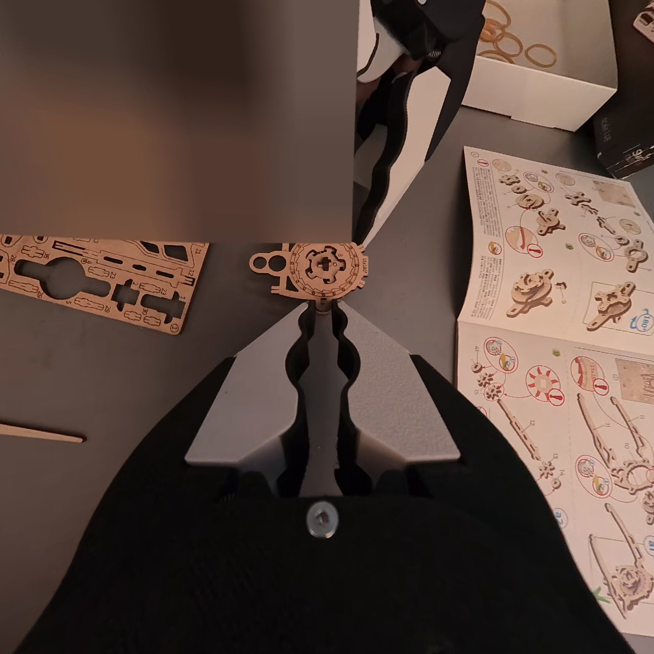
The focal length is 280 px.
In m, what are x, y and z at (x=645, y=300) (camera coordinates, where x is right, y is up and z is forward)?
(0.205, 0.017, 0.177)

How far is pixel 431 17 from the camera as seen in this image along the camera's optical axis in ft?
0.426

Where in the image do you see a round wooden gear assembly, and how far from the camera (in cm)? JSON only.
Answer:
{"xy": [318, 272], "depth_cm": 15.8}

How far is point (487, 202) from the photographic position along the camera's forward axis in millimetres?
193

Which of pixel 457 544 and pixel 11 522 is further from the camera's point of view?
pixel 11 522

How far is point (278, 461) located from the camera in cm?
7.0

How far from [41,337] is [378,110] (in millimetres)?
242

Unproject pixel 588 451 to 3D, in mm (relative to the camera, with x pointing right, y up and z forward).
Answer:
(157, -75, 165)

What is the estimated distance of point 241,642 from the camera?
0.038 metres

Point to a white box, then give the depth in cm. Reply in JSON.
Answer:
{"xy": [531, 80], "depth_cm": 20.5}

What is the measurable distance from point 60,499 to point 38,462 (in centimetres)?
2.2

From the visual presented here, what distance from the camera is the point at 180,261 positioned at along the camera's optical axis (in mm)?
163

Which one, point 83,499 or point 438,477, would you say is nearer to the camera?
point 438,477

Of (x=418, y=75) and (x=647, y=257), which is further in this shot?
(x=647, y=257)

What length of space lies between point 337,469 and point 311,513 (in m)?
0.109

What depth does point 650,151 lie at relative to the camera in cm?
19.6

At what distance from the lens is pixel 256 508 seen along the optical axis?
0.052 m

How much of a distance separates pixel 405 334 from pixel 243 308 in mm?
103

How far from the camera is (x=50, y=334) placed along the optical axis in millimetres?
155
